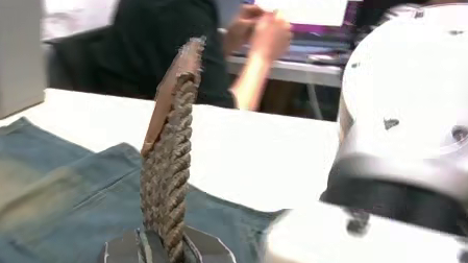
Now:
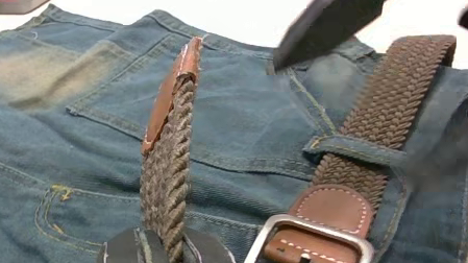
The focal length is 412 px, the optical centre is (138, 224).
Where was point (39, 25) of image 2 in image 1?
[6, 135]
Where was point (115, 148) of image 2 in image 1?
out of view
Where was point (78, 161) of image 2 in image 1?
out of view
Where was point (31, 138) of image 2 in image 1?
out of view
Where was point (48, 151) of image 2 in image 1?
out of view
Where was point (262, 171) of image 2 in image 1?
out of view
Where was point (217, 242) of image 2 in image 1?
on the gripper
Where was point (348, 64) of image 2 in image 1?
hidden
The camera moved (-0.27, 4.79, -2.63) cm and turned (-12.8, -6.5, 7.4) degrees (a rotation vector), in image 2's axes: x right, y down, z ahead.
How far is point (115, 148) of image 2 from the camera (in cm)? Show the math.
In image 1: out of view, so can't triangulate
Estimated depth ≈ 29.1 cm
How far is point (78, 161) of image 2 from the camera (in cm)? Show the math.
In image 1: out of view, so can't triangulate
Estimated depth ≈ 28.2 cm
